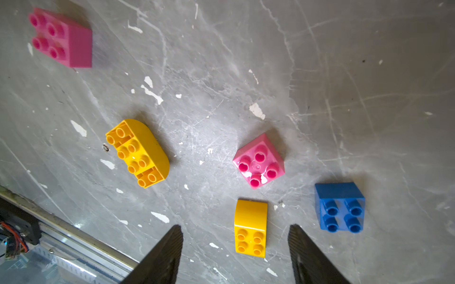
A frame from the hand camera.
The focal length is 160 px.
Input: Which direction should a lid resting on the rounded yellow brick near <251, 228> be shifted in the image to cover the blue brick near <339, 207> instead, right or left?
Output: Right.
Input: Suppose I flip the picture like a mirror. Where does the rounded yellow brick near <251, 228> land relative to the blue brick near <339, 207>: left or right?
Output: Right.
